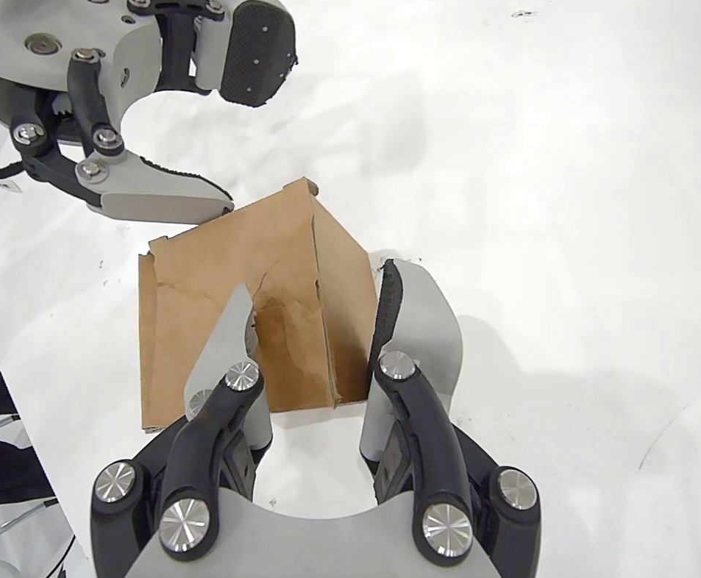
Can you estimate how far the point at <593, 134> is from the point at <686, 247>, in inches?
2.6
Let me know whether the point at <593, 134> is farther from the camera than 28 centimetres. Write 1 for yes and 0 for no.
0
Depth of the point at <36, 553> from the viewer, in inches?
40.9
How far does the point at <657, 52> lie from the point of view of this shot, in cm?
16.4
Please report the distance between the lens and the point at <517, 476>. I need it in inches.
2.8
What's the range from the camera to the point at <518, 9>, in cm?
19.8
